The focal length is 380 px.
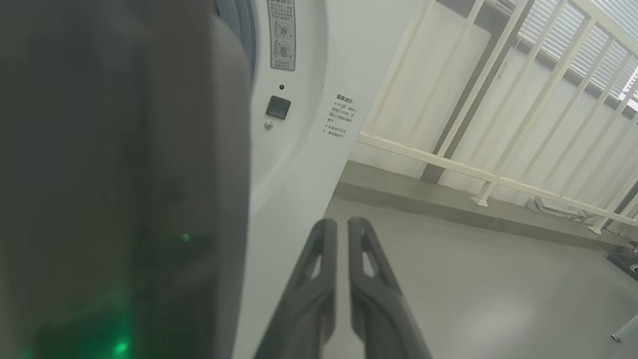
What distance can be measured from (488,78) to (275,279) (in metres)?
1.484

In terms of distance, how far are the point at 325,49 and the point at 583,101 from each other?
6.704ft

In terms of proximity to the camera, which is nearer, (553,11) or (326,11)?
(326,11)

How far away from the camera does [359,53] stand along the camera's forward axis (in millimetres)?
400

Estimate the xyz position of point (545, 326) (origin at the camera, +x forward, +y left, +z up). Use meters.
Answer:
(1.174, -0.752, -0.489)

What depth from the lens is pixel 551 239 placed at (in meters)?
2.020

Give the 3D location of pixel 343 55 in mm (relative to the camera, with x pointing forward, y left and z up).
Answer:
(397, -26, 130)

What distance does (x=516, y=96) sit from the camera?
1718 mm

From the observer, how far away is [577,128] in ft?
6.384

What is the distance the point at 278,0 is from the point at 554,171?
7.157ft

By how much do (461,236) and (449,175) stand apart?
0.377 meters

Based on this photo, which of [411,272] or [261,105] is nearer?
[261,105]

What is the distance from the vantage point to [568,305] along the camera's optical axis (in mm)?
1380

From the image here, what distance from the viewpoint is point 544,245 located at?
1916 mm

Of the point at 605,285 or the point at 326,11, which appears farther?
the point at 605,285

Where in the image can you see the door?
(76, 161)

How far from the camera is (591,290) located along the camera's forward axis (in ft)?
5.285

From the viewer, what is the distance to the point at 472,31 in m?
1.478
